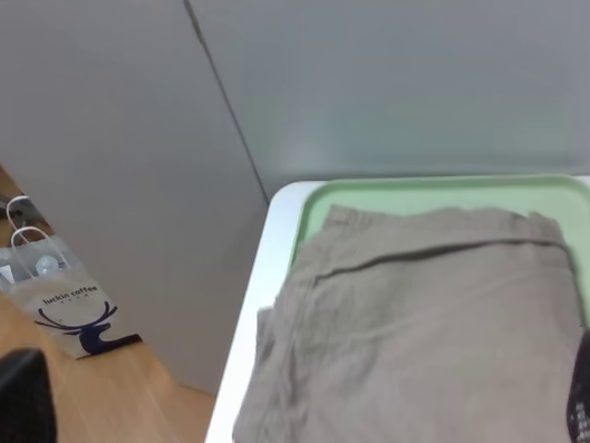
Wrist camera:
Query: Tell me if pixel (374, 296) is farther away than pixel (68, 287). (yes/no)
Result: no
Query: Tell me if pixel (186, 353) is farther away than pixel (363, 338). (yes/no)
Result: yes
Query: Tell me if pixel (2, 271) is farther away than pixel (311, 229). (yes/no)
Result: yes
